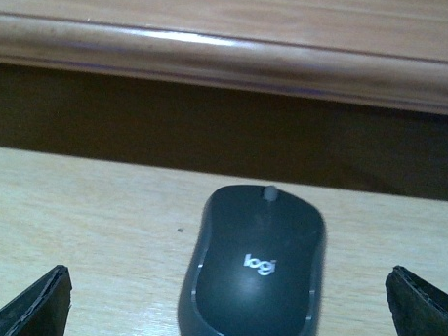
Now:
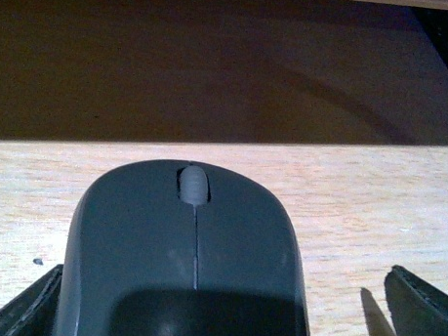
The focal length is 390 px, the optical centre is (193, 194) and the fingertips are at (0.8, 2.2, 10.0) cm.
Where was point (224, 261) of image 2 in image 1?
[283, 223]
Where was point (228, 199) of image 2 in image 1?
[288, 202]
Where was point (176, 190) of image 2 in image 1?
[260, 194]
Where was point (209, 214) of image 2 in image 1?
[277, 205]
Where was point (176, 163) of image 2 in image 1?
[262, 186]
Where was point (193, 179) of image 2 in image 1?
[270, 191]
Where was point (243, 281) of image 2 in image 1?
[291, 233]
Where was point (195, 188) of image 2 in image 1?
[271, 194]
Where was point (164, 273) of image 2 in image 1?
[251, 222]
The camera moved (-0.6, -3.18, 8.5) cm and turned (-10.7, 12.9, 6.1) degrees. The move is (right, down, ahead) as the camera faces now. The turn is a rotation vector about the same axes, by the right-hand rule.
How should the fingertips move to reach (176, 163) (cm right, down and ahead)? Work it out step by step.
Match in image 1: (262, 186)
Lens distortion: small
With the camera's turn undone = (262, 186) rotated by (10.7, -12.9, -6.1) degrees = (169, 110)
Shift in y = 110 - 163 = -53 px
Pixels from centre = 110 - 194 = -84 px
Depth = (focal length · move down - pixels from centre · move ahead) / shift = (390 · (-3.18) - (-84) · 8.5) / (-53) = (-1240.2 - (-714)) / (-53) = -526.2 / (-53) = 9.9 cm
Right of the camera = (x - centre x) · depth / focal length = (176 - 193) · 9.9 / 390 = -0.4 cm
Down from the camera = (y - centre y) · depth / focal length = (163 - 194) · 9.9 / 390 = -0.8 cm
From the fingertips = (right, down, depth) - fingertips = (-0.4, -0.8, 9.9) - (0.8, 2.2, 10.0) = (-1.2, -3.0, -0.1) cm
Between the fingers? no
